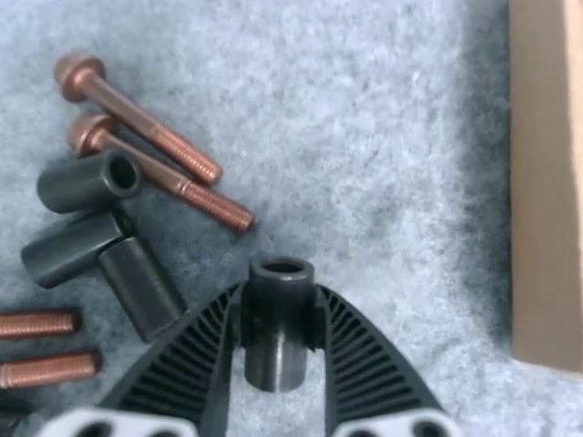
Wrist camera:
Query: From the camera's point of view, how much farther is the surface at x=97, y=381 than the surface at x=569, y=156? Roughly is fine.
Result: 2 cm.
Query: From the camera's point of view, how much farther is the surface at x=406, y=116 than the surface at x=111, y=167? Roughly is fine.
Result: 2 cm.
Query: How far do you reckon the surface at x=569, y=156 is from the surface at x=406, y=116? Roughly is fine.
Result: 6 cm.
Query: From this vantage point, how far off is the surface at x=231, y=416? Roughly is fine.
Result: 14 cm.
